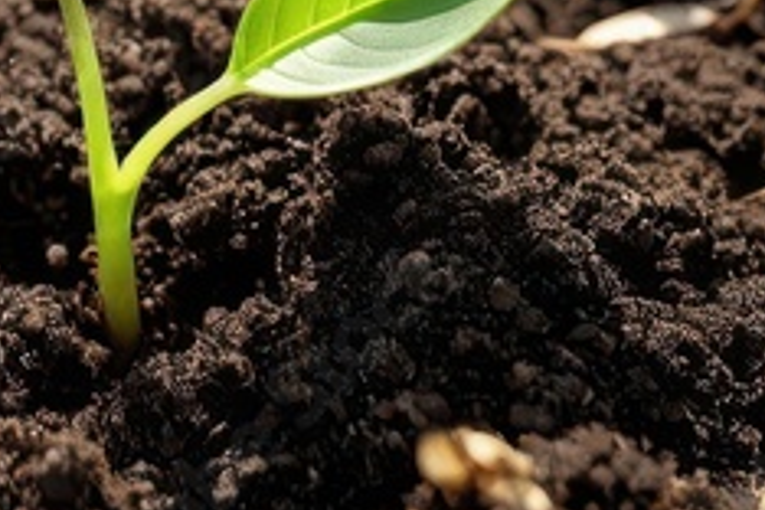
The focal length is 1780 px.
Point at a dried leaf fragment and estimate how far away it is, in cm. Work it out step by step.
Position in the image: (642, 27)
Opposite edges: (550, 44), (717, 11)
Size in the image = sqrt((717 - 550)^2 + (44 - 11)^2) = 170 px
Actual size: about 2.0 cm
Distance = focal length * actual size / size in the image = 1780 * 2.0 / 170 = 20.9 cm
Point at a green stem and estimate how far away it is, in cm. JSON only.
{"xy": [106, 155], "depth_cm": 16.7}
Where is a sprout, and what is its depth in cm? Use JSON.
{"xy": [295, 11], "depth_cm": 16.5}
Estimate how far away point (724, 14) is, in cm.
20.8
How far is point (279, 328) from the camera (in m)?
0.171
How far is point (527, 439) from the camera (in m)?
0.157
